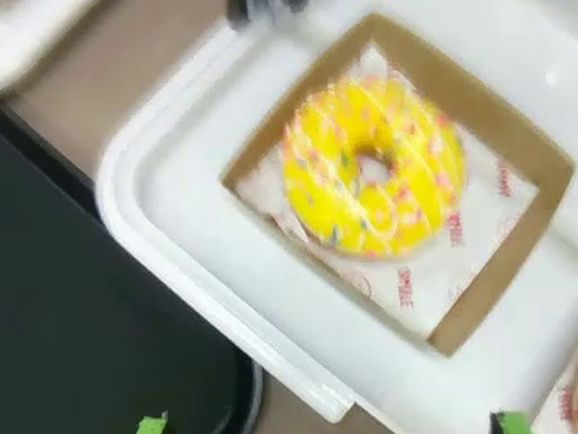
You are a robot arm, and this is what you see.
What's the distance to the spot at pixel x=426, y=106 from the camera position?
11.1 in.
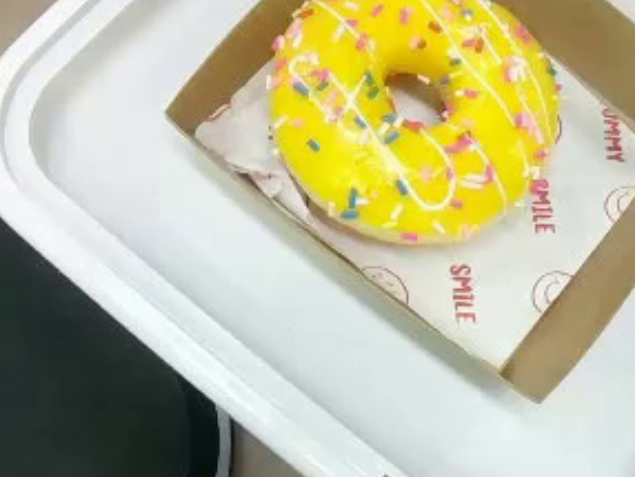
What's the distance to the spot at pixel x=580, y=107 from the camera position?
9.9 in.
